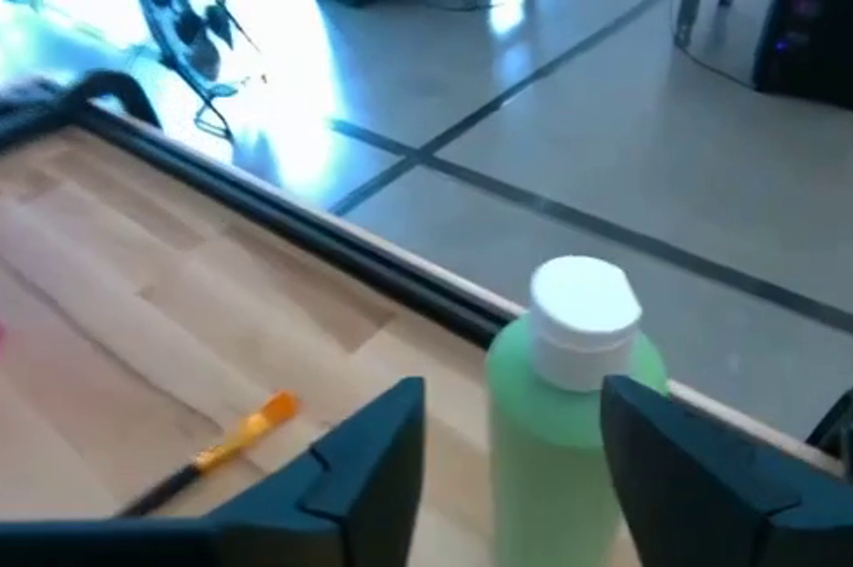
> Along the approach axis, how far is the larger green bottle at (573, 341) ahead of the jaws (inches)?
1.0
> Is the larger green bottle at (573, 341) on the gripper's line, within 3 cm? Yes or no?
Yes.
